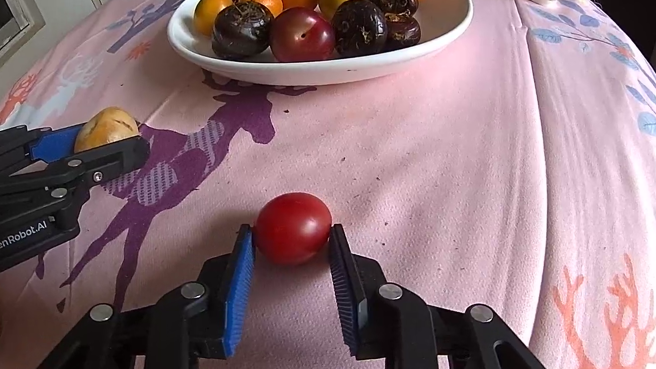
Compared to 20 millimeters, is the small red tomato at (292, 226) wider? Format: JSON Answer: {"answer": true}
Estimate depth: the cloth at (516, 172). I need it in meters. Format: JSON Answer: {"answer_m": 0.13}
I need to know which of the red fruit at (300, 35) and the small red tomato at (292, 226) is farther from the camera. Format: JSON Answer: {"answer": "red fruit"}
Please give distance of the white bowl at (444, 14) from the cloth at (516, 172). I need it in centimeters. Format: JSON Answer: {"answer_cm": 15}
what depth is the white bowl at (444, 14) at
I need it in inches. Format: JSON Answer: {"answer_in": 8}
